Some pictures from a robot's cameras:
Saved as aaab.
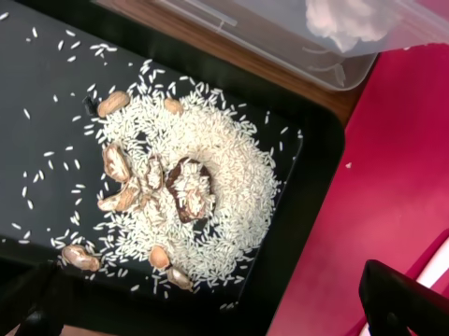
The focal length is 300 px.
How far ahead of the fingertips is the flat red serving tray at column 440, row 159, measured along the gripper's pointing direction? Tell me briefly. Approx. 17.4 centimeters.
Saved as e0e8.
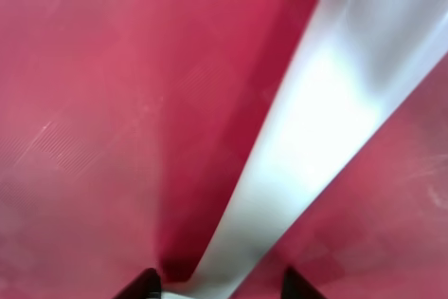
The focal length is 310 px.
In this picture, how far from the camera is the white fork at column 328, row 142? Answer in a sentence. The depth is 5.8 centimeters.
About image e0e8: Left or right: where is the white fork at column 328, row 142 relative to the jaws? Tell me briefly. The white fork at column 328, row 142? right.
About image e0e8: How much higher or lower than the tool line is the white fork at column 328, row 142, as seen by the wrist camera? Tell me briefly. Target offset 5.2 centimeters up.
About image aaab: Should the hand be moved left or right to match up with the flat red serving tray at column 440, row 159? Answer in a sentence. It's right for the flat red serving tray at column 440, row 159.
